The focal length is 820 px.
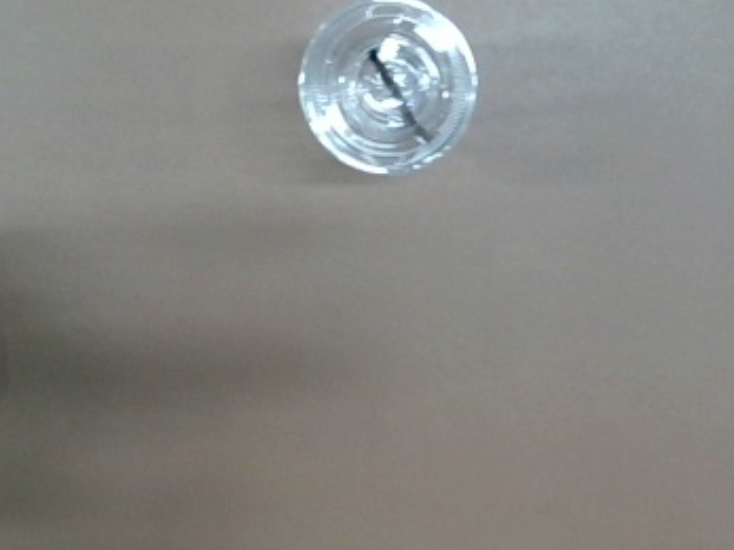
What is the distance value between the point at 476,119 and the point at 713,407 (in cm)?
29.6

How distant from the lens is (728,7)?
0.578 metres

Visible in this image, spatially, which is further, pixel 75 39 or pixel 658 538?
pixel 658 538

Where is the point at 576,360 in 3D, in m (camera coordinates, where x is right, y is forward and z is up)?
(0.165, 0.635, -0.068)

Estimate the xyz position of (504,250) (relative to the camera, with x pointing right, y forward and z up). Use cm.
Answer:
(10.5, 62.1, 1.8)

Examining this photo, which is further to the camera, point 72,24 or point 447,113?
point 72,24

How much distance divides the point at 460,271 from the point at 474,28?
0.577 ft

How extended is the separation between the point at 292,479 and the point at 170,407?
0.378 ft

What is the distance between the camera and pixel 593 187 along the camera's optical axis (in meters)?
0.608

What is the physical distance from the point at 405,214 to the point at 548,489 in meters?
0.255

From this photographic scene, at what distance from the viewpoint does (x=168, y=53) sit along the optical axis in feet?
1.976

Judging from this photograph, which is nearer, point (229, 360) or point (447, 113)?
point (447, 113)

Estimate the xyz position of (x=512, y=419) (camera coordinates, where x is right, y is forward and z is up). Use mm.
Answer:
(117, 648, -117)

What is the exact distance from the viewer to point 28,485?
2.224 ft

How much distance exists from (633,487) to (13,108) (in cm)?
56.3

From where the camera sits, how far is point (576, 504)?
661mm

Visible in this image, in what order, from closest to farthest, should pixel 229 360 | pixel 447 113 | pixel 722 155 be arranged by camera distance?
1. pixel 447 113
2. pixel 722 155
3. pixel 229 360

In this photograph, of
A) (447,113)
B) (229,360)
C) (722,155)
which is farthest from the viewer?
(229,360)

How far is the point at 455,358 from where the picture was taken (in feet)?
2.098

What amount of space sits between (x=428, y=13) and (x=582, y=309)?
0.275 metres

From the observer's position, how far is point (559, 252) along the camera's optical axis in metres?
0.619

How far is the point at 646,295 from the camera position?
62.3 centimetres

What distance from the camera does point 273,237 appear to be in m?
0.626
